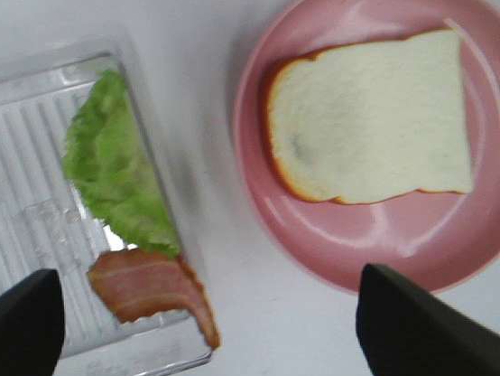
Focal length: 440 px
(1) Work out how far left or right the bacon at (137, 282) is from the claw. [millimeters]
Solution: Estimate: 45mm left.
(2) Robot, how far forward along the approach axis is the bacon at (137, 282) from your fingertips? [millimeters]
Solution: Still 152mm.
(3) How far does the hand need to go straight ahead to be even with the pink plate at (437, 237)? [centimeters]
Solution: Roughly 17.6cm ahead of the tips.
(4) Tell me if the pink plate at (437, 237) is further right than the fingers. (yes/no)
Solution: Yes
